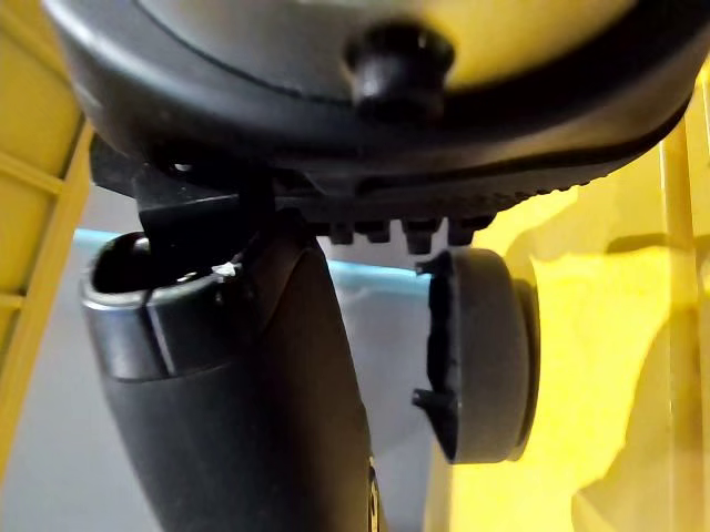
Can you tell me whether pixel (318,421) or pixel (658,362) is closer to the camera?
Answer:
pixel (318,421)
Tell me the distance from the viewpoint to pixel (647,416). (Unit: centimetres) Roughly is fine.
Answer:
It's roughly 9 centimetres from the lens.
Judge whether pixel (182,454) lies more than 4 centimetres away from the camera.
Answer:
Yes.
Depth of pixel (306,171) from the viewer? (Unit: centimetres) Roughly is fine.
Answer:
Around 6 centimetres.
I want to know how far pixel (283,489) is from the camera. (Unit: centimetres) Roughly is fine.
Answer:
It's roughly 6 centimetres from the lens.
